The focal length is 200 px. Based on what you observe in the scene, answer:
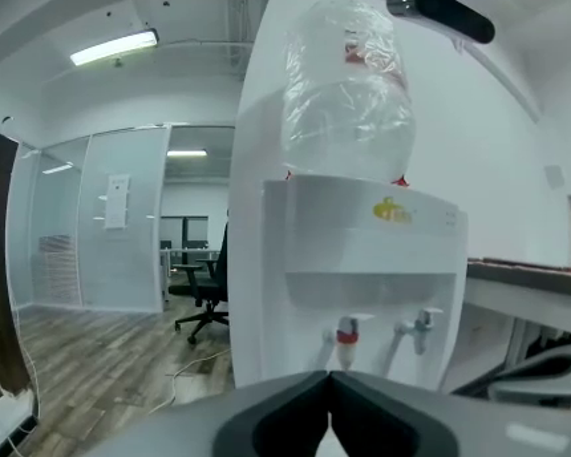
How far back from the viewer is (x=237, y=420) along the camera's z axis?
0.048 m

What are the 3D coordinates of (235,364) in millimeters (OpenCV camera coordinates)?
(-143, 347, 447)

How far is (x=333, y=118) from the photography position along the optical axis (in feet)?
0.895

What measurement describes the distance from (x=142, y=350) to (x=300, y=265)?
1.751 m

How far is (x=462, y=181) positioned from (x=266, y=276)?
33.02 inches

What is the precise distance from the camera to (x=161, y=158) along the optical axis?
2428 mm

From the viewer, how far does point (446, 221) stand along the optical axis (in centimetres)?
21.5

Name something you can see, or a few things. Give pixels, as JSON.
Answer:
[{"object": "clear plastic bottle", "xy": [344, 77]}]

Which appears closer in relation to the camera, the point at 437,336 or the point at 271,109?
the point at 437,336

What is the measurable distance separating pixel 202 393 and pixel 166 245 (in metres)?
4.962

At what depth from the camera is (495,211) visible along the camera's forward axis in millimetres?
586

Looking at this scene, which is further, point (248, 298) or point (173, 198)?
point (173, 198)

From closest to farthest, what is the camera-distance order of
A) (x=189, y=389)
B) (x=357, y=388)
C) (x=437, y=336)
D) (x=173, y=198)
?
(x=357, y=388), (x=437, y=336), (x=189, y=389), (x=173, y=198)

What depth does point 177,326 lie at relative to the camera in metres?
1.667

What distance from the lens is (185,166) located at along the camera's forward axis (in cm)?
479.9

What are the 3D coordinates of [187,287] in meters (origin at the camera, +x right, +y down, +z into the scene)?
(-0.812, 0.453, 1.548)

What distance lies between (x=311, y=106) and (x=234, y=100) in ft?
9.484

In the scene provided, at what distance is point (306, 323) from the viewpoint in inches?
8.65
